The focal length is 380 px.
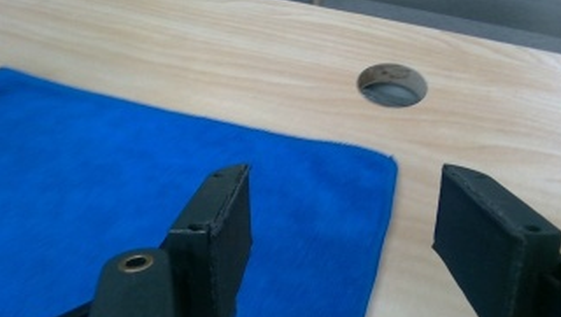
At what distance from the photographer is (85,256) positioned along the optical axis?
195 mm

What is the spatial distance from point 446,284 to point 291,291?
0.073 meters

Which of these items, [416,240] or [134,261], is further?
[416,240]

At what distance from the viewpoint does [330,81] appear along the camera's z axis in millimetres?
276

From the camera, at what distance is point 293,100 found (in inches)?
10.44

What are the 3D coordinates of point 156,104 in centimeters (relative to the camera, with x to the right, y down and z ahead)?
(-8.5, -3.7, 27.2)

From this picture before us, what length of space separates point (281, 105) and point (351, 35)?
3.96 inches

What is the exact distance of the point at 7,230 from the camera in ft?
0.688

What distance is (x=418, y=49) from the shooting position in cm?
29.4

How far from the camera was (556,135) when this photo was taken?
226mm

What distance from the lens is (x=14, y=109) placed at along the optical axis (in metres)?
0.274

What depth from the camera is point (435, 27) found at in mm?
1338

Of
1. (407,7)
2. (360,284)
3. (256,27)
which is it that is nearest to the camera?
(360,284)

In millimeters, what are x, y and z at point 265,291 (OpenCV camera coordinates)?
(-7, 62, 176)

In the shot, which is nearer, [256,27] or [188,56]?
[188,56]

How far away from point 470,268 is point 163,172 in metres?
0.183

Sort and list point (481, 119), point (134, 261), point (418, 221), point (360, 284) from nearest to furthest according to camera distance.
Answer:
point (134, 261) → point (360, 284) → point (418, 221) → point (481, 119)

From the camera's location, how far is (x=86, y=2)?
377mm

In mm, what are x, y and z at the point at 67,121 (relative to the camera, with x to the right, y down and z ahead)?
(-139, -24, 262)

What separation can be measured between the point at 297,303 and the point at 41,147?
187mm

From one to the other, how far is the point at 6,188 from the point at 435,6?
1.540 meters
